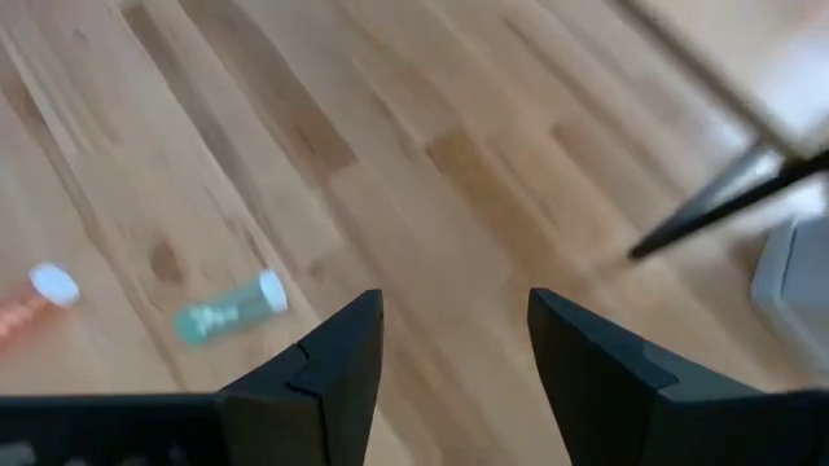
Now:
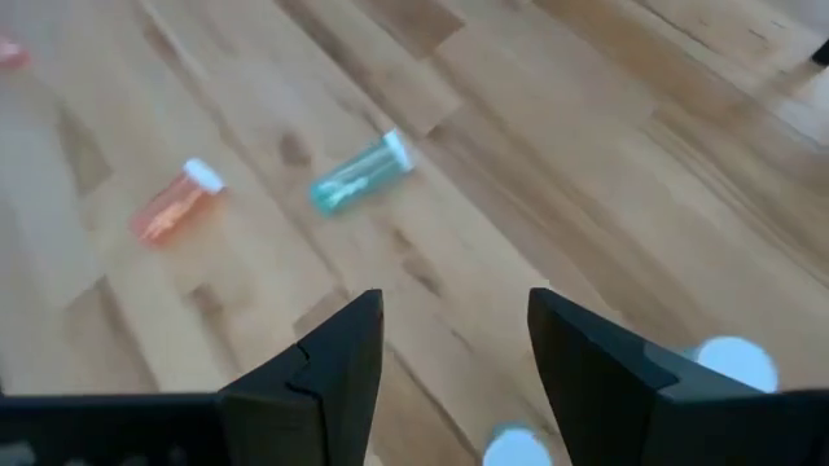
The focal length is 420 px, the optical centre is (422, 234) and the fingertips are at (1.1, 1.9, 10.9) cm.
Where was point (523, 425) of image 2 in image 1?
out of view
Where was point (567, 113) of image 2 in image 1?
[438, 268]
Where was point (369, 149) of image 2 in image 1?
[248, 279]
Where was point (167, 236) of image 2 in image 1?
[2, 345]
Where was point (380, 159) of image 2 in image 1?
[256, 292]
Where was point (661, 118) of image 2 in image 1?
[513, 286]
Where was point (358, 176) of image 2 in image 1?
[231, 306]
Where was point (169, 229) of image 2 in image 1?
[4, 338]
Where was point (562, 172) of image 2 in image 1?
[425, 326]
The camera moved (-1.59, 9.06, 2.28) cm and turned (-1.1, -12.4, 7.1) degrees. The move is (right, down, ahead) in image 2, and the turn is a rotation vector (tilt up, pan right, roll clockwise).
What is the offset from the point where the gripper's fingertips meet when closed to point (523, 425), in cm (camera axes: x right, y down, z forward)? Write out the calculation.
In image 1: out of view, so can't triangulate
Estimated depth ~ 21.7 cm
Right of the camera = (x - centre x) * depth / focal length = (523 - 422) * 21.7 / 420 = 5.2 cm
Down from the camera = (y - centre y) * depth / focal length = (425 - 234) * 21.7 / 420 = 9.9 cm
Offset = (right, down, depth) - fingertips = (5.2, 9.9, 21.7) - (1.1, 1.9, 10.9) = (4.1, 8.0, 10.8) cm
If I closed now, would that point be between the fingertips? no
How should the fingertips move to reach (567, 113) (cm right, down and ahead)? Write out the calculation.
In image 1: (438, 268)
Lens distortion: small
With the camera's turn undone = (438, 268) rotated by (1.1, 12.4, -7.1) degrees = (535, 253)
Shift in y = 253 - 113 = 140 px
Pixels from centre = 253 - 234 = 19 px
Depth = (focal length * move down - pixels from centre * move ahead) / shift = (420 * 9.06 - 19 * 2.28) / 140 = (3805.2 - 43.32) / 140 = 3761.88 / 140 = 26.9 cm
Right of the camera = (x - centre x) * depth / focal length = (567 - 422) * 26.9 / 420 = 9.3 cm
Down from the camera = (y - centre y) * depth / focal length = (113 - 234) * 26.9 / 420 = -7.7 cm
Offset = (right, down, depth) - fingertips = (9.3, -7.7, 26.9) - (1.1, 1.9, 10.9) = (8.2, -9.6, 16.0) cm
If I closed now, would that point be between the fingertips? no
